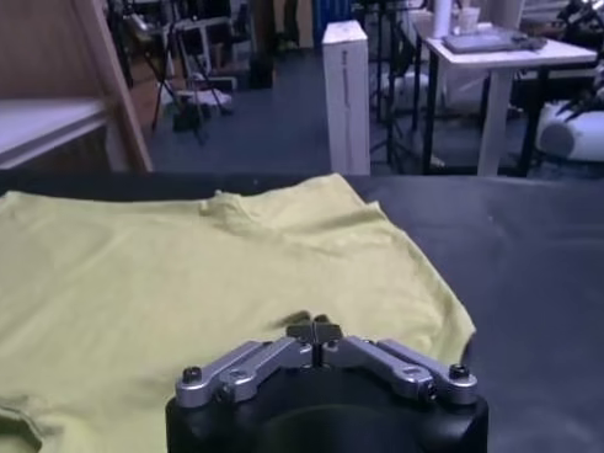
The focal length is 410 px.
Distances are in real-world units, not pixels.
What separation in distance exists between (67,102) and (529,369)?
1386mm

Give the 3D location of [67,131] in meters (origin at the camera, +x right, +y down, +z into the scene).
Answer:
(-0.625, -0.253, 1.061)

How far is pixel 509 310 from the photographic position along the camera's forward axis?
30.9 centimetres

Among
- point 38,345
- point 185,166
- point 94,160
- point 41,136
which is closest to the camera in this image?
point 38,345

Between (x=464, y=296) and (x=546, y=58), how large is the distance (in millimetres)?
1124

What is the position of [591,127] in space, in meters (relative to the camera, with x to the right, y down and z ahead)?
(1.654, -0.566, 2.344)

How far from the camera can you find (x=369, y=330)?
0.987 ft

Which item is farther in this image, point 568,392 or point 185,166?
point 185,166

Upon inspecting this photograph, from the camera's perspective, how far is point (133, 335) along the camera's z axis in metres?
0.316

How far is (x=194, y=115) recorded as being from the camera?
12.496ft

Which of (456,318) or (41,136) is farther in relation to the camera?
(41,136)

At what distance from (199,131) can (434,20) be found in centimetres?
245.1

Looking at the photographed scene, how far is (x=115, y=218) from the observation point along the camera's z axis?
489 mm

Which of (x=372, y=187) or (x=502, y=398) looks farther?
(x=372, y=187)

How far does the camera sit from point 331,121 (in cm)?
117.9

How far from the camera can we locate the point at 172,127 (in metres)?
3.830

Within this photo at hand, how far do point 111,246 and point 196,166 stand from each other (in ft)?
8.612

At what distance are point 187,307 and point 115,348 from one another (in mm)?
64

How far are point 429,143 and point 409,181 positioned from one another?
5.734ft

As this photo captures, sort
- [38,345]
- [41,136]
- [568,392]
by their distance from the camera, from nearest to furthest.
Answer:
[568,392], [38,345], [41,136]

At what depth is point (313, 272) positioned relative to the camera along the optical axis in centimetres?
36.8

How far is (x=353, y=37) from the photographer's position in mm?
1124

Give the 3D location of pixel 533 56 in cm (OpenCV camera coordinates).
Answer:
(66.1, -48.6, 117.1)
